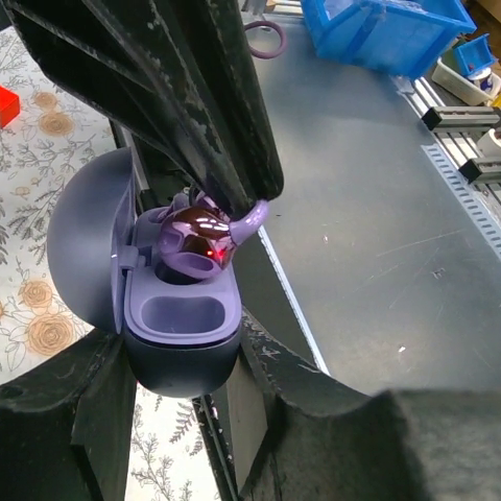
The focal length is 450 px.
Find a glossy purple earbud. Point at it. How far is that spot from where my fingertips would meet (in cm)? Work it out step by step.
Where the fingertips would meet: pixel (181, 311), depth ≈ 14.9 cm
Glossy purple earbud: pixel (199, 239), depth ≈ 10.2 cm
Forward = object depth − fingertip depth = 10.2 − 14.9 = -4.7 cm
Right of the fingertips ≈ 0.5 cm
Down from the fingertips ≈ -2.2 cm
Total distance = √(forward² + right² + down²) = √((-4.7)² + 0.5² + (-2.2)²) = 5.2 cm
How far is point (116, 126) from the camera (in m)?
0.54
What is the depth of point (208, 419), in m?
0.39
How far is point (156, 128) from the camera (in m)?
0.12
